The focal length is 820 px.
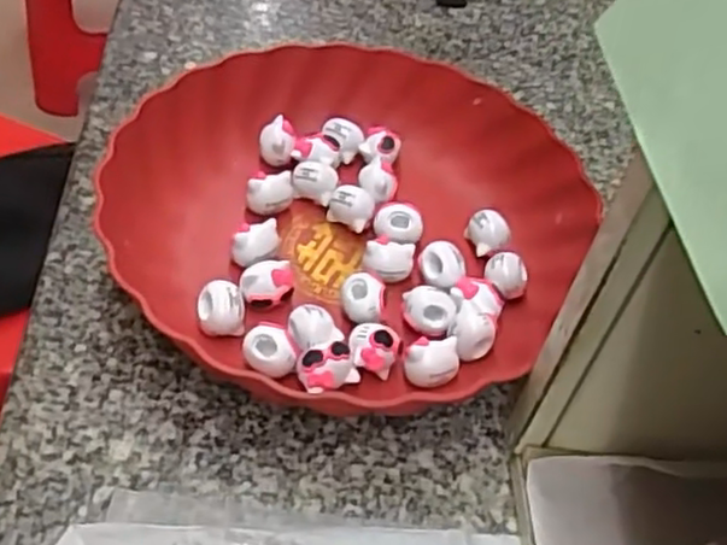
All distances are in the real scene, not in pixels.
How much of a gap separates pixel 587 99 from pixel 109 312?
0.350 m

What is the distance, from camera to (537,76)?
1.895 feet

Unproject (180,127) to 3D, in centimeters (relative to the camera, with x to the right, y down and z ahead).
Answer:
(-10.1, -8.0, 45.1)

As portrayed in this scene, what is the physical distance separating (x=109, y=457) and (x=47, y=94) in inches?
64.02

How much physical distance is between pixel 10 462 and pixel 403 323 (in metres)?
0.183

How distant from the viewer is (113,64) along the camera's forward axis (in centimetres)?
53.4

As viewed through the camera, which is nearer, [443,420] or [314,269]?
[443,420]

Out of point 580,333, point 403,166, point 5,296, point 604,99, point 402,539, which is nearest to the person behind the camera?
point 580,333

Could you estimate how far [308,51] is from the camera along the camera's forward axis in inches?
18.99

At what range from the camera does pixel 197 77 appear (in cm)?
45.7

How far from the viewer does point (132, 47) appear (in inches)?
21.75

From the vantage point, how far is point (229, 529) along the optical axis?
32.3 cm

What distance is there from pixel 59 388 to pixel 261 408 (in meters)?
0.090

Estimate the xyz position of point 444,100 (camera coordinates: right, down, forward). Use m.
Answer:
(0.047, -0.101, 0.485)

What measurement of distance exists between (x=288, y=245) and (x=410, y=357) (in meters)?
0.104

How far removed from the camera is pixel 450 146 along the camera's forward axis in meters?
0.488

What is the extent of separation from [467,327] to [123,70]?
11.70 inches

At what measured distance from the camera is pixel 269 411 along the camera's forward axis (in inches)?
14.51

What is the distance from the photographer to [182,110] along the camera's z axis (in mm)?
451

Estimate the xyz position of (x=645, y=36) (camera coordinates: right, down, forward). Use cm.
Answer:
(6.5, -5.4, 19.2)

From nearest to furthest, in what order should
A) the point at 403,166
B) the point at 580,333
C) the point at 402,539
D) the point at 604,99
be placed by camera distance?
the point at 580,333, the point at 402,539, the point at 403,166, the point at 604,99

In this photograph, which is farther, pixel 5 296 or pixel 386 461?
pixel 5 296

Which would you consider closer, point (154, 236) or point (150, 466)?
point (150, 466)
